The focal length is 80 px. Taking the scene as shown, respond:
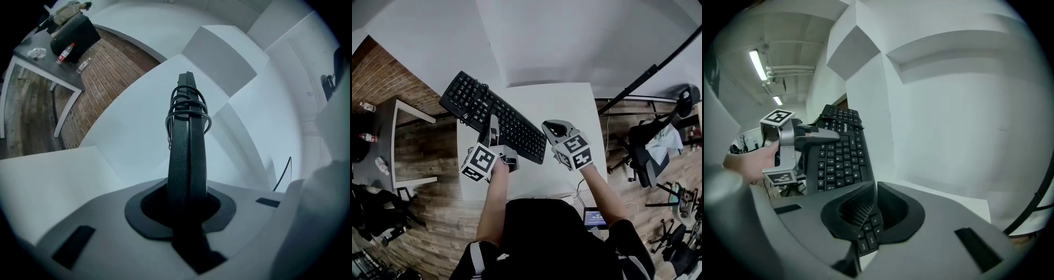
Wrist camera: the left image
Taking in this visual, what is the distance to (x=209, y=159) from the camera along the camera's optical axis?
1.820ft

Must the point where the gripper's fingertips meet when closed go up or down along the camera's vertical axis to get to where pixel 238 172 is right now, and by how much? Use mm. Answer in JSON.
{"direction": "down", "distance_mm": 231}

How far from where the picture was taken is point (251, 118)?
421 mm

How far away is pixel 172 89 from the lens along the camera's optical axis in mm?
361

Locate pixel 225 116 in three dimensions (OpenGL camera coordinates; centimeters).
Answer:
(34.2, 15.6, -50.5)

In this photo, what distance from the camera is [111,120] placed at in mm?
346

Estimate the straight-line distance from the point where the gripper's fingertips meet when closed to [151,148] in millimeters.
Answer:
272

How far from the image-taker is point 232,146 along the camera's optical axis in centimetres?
56.5

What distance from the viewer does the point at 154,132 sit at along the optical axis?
357mm

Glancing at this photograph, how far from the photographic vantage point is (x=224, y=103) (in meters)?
0.376

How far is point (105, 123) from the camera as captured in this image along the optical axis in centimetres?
34.4

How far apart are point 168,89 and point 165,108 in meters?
0.101

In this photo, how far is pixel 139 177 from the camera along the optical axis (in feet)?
1.156

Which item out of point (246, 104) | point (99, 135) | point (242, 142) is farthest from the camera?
point (242, 142)

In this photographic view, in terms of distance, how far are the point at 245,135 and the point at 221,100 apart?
0.981 ft

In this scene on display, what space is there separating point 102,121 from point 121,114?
124 mm

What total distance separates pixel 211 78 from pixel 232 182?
2.573 feet

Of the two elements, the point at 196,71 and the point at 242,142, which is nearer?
the point at 196,71

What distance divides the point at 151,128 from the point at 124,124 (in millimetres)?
137

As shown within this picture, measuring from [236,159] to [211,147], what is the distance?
250 mm

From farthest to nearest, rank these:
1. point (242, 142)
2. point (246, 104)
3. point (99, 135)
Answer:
1. point (242, 142)
2. point (246, 104)
3. point (99, 135)

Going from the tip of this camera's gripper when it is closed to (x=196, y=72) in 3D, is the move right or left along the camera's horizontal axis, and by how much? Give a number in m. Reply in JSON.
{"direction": "right", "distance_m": 0.102}

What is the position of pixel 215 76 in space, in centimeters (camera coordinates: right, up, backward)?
(21.5, 33.8, -36.0)

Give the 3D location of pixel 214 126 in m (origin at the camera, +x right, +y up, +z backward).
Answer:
(0.279, 0.089, -0.554)

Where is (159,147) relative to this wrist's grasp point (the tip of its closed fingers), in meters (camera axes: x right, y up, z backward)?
(-0.081, 0.014, -0.247)
